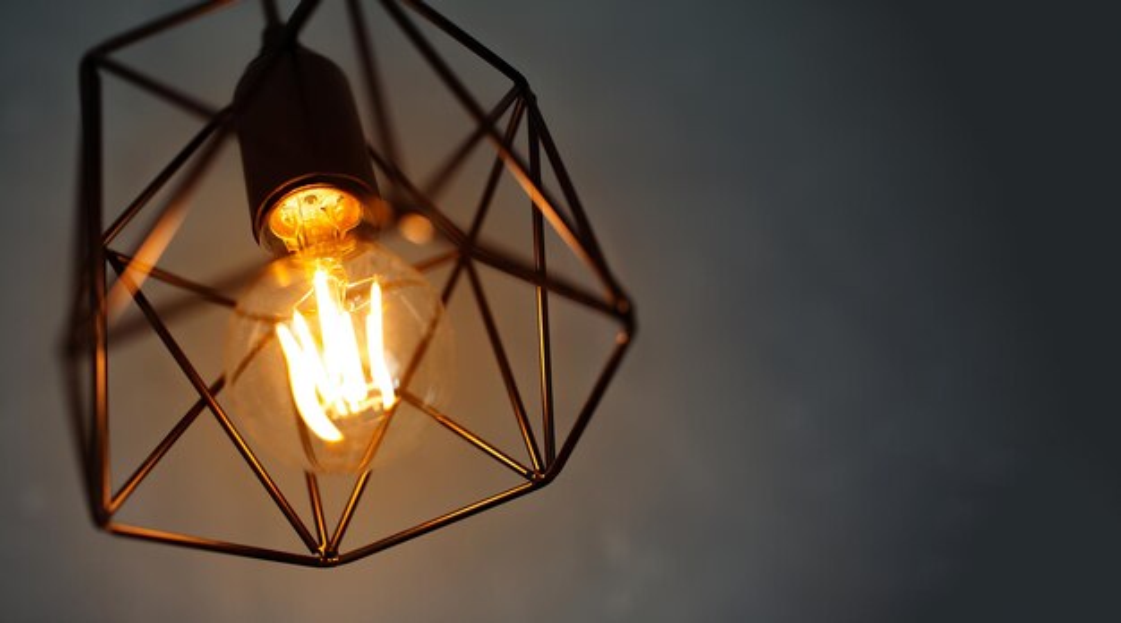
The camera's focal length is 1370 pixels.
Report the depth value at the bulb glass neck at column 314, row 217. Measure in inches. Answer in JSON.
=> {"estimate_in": 20.2}
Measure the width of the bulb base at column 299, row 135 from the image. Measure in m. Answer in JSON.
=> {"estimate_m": 0.045}
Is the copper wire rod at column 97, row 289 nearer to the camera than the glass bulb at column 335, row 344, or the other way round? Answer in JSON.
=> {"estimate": "copper wire rod"}
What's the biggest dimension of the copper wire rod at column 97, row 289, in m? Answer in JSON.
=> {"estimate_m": 0.144}
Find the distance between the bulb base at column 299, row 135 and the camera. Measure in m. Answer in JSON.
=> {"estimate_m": 0.496}
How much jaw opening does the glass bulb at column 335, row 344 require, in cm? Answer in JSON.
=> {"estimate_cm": 8.0}
